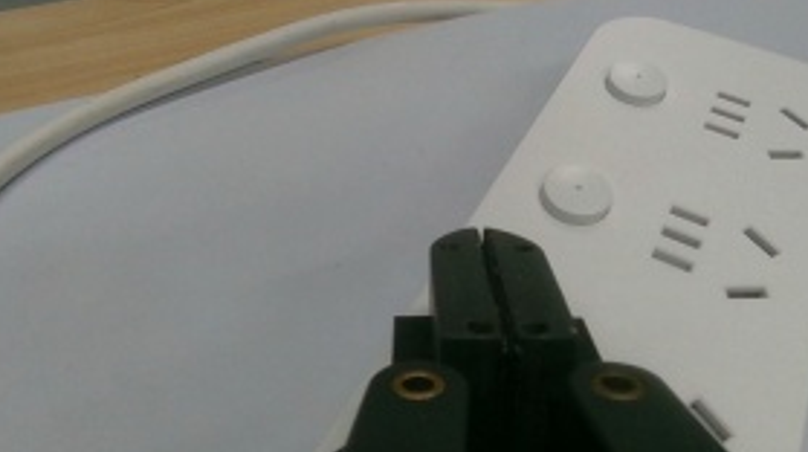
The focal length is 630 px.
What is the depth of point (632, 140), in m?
0.141
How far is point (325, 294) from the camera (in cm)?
15.2
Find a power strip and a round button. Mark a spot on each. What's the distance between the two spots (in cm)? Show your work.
Power strip: at (670, 183), depth ≈ 13.3 cm
Round button: at (577, 192), depth ≈ 12.8 cm
Offset in the image plane ≈ 2.1 cm
Depth offset = 13.3 − 12.8 = 0.5 cm
Total distance = √(offset in the image plane² + depth offset²) = √(2.1² + 0.5²) = 2.2 cm
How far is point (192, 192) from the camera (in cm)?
17.1
